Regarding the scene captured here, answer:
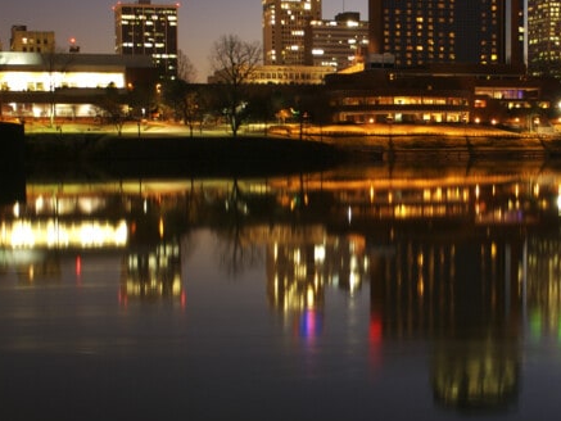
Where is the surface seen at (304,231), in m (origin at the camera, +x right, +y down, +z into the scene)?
(0.51, 0.44, 23.22)

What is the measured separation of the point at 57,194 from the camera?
39563 millimetres

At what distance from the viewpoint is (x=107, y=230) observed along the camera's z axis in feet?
79.7

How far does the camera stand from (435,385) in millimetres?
8527

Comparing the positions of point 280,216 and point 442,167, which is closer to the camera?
point 280,216

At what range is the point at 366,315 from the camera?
1219 cm

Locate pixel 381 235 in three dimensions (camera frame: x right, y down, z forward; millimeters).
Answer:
(1956, 483, 21803)

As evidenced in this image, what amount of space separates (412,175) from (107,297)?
136ft

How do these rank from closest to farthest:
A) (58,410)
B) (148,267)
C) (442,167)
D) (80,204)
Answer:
(58,410) → (148,267) → (80,204) → (442,167)

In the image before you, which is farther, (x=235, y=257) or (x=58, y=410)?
(x=235, y=257)

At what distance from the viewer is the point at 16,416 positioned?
7.88 meters

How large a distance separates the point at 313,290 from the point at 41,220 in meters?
14.5

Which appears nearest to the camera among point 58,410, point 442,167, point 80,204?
point 58,410

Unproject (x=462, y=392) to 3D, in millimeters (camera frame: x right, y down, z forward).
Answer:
(1344, 1341, 8274)

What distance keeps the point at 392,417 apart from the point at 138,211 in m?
23.7

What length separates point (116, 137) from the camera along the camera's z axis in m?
75.6

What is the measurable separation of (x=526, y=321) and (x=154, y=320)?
12.9ft

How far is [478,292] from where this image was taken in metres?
13.8

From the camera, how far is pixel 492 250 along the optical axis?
1868cm

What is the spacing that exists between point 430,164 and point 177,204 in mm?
40142

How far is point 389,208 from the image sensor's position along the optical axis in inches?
1185

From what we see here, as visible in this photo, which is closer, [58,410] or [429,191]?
[58,410]

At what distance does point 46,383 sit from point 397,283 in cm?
674
